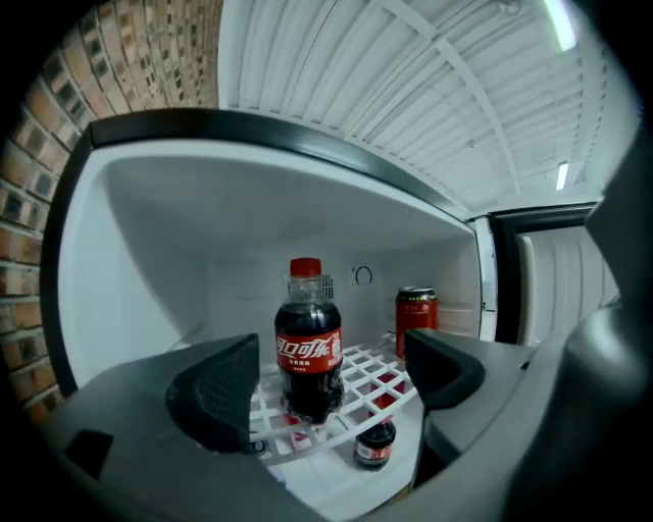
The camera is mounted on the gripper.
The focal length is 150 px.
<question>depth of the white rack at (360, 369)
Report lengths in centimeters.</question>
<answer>19.3 cm from the camera.</answer>
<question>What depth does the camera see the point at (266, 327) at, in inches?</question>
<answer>It's 8.8 in away.</answer>
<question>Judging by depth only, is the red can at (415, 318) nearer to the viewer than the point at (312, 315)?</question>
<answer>no</answer>
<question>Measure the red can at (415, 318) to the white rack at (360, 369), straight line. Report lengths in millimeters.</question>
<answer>approx 108 mm</answer>
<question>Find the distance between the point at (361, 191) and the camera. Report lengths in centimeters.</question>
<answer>Close to 8.0 cm.</answer>
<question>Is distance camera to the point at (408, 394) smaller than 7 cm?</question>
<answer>no</answer>
